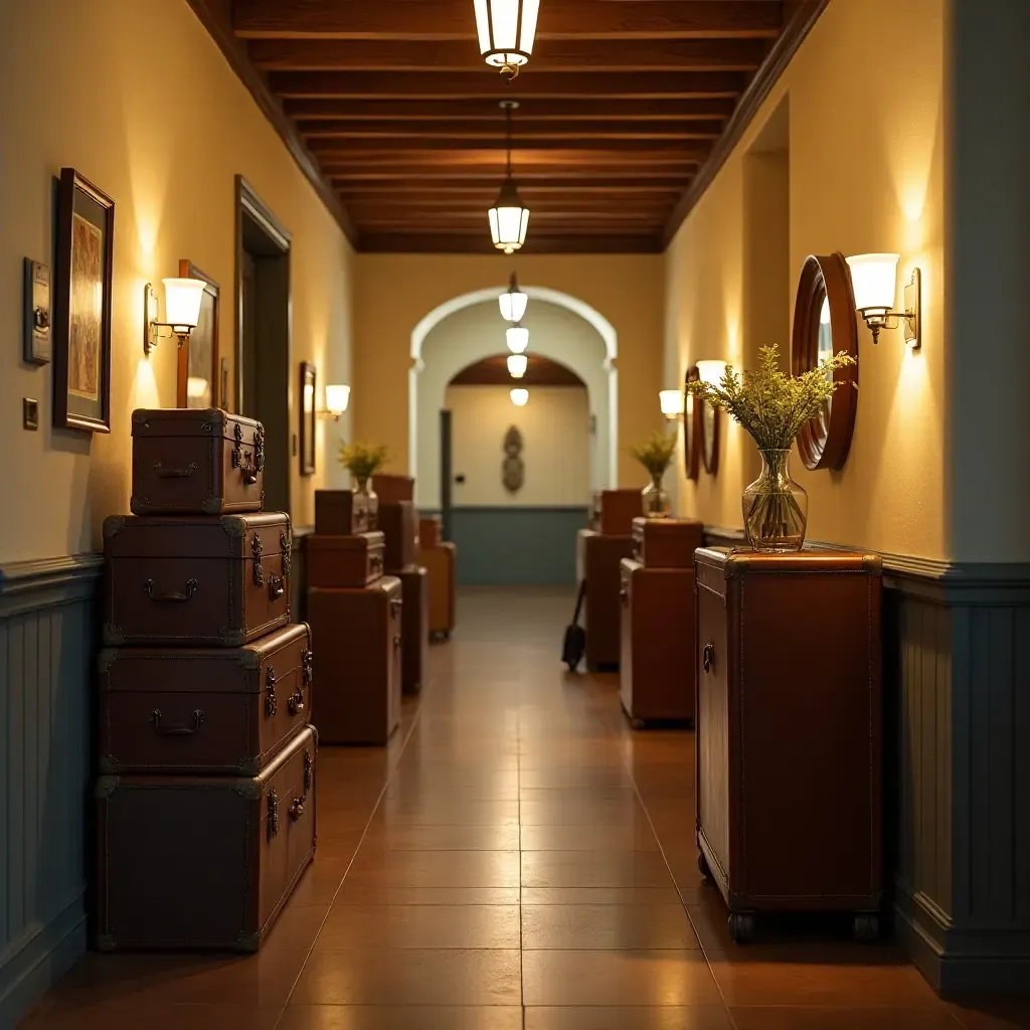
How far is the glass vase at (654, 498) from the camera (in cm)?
853.9
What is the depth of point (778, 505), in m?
4.348
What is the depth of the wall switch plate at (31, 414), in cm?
363.7
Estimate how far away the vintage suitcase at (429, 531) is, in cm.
1218.8
